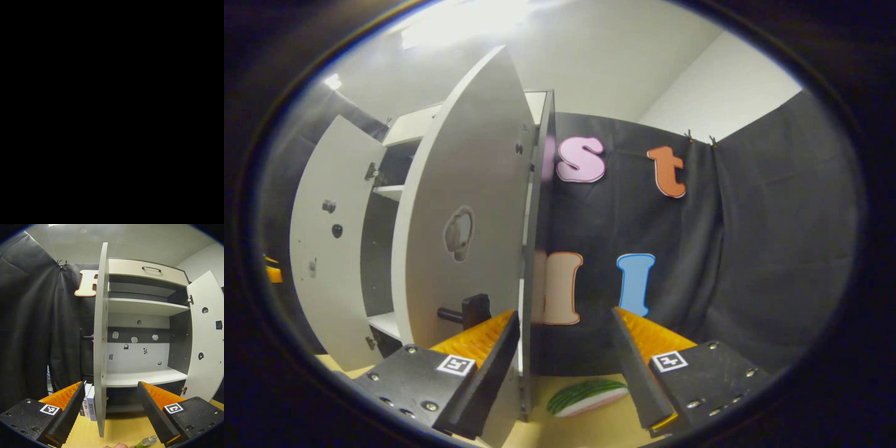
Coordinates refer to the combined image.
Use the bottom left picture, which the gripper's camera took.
[request] I want to know how far the cabinet at pixel <144, 324> is from the camera. Give it in millimetres. Number only.
[reply] 708
[request] Which one's nearer, the surface at <89, 387> or the surface at <71, 305>?
[reply] surface at <89, 387>
[request] Would you say the surface at <135, 277> sits under 200 millimeters away from the camera? (yes/no)
[reply] No
[request] Work out how far the surface at <123, 270> is from the camera's viewpoint. Give it in millimetres. Number only.
[reply] 433
